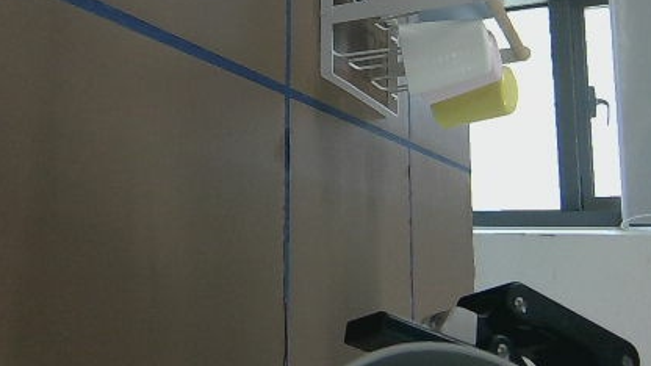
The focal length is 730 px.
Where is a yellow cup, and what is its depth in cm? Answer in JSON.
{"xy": [495, 99], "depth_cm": 81.3}
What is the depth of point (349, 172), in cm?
82.4
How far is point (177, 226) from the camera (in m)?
0.522
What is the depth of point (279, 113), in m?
0.677
